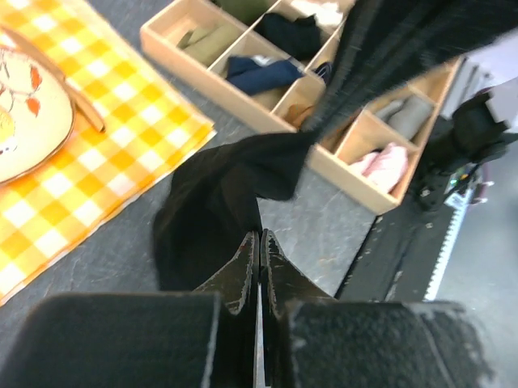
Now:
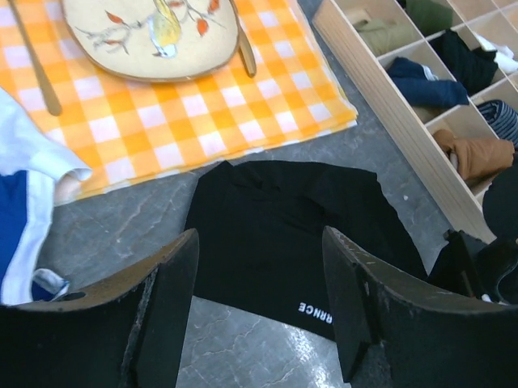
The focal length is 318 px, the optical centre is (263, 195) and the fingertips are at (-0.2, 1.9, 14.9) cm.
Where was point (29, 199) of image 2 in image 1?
out of view
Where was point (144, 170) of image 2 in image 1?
[32, 266]
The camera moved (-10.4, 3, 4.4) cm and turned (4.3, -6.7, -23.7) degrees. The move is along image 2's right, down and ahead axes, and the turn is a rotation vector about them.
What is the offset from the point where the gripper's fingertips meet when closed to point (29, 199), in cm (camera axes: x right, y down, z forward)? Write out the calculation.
Same point in image 1: out of view, so can't triangulate
Estimated depth ≈ 26.2 cm
Right of the camera ≈ -19.6 cm
Down from the camera ≈ 0.3 cm
Offset = (right, down, depth) - fingertips = (-19.6, 0.3, 26.2) - (-0.2, 1.9, 14.9) = (-19.4, -1.6, 11.3) cm
Between the fingers? no
